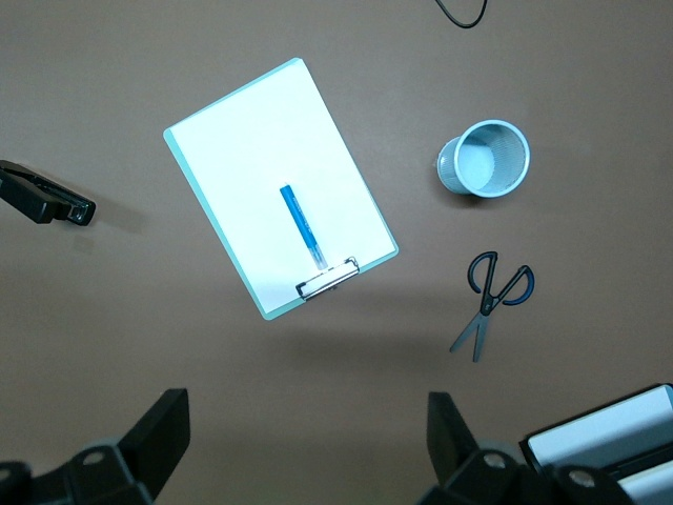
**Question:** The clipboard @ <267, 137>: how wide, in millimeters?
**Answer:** Around 221 millimeters across.

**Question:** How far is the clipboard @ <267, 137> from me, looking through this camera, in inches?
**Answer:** About 22.5 inches.

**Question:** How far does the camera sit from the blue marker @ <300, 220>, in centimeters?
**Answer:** Approximately 56.9 centimeters.

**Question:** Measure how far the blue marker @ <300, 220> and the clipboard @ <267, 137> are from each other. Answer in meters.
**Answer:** Just about 0.126 meters.

